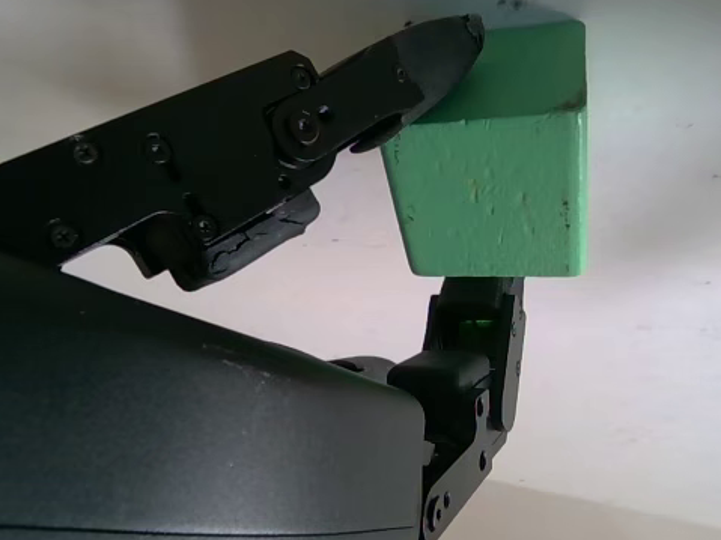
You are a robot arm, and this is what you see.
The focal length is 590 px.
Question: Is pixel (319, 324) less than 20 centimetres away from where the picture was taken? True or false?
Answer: false

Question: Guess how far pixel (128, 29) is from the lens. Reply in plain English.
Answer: The depth of pixel (128, 29) is 18.9 centimetres.

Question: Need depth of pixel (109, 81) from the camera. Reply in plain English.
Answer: From the viewpoint of this photo, pixel (109, 81) is 21.3 centimetres away.

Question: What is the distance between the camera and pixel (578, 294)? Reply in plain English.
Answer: The distance from the camera to pixel (578, 294) is 26.4 centimetres.

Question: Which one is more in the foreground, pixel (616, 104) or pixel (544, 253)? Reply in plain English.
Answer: Of pixel (544, 253) and pixel (616, 104), the one nearer the lens is pixel (544, 253).

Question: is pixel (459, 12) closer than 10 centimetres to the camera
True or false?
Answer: false

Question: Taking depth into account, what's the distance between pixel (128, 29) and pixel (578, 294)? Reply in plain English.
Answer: The distance separating pixel (128, 29) and pixel (578, 294) is roughly 20.8 centimetres.

